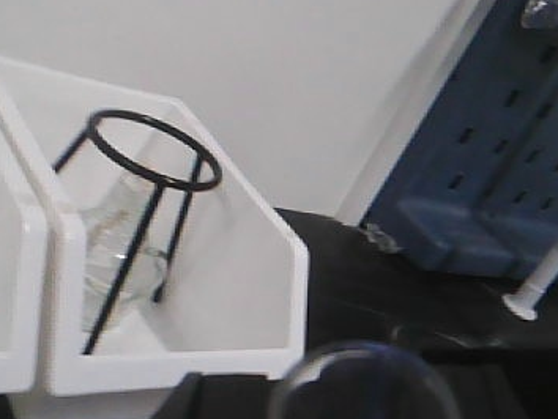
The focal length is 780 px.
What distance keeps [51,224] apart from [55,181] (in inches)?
1.28

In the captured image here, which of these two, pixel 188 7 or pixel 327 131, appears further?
pixel 327 131

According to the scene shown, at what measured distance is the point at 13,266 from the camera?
348mm

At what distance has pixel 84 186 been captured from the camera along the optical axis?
519 mm

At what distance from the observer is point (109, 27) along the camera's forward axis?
589 millimetres

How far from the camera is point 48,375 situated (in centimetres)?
35.5

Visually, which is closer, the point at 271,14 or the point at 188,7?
the point at 188,7

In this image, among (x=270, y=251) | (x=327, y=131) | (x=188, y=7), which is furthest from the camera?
(x=327, y=131)

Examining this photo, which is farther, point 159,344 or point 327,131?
point 327,131

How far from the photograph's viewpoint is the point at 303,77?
711 millimetres

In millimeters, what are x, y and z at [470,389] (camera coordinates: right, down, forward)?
(24, 23, 97)

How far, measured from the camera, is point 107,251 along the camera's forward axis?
434 mm

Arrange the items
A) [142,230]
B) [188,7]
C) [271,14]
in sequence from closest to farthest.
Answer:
[142,230] → [188,7] → [271,14]

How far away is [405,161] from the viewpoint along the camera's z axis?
82.0cm

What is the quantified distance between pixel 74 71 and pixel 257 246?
0.732 feet

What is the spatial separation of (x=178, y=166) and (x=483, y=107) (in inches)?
16.02

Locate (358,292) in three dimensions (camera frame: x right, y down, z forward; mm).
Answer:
(74, 77, 715)

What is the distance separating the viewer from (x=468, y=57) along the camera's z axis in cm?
77.1

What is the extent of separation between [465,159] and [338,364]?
79.0 centimetres

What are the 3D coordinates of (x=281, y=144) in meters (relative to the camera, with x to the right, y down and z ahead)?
(0.003, -0.063, 0.747)

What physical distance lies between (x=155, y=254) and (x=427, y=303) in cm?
35.7

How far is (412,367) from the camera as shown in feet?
0.31

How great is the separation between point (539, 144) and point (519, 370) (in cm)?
27.8
